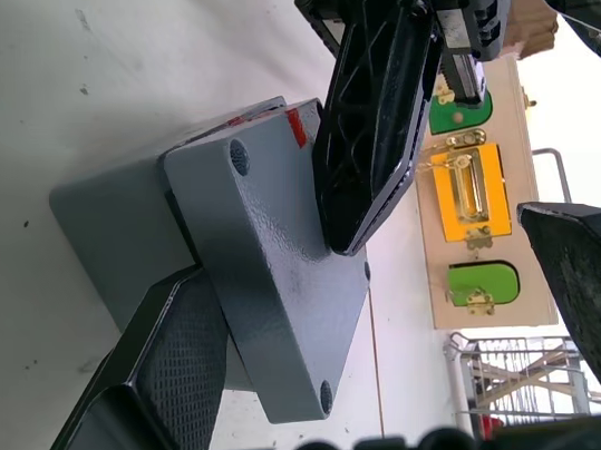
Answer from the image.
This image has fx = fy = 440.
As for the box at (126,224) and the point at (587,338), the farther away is the box at (126,224).
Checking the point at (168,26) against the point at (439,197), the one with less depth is the point at (168,26).
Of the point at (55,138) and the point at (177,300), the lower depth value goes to the point at (177,300).
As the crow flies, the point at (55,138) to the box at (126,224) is 30 mm.
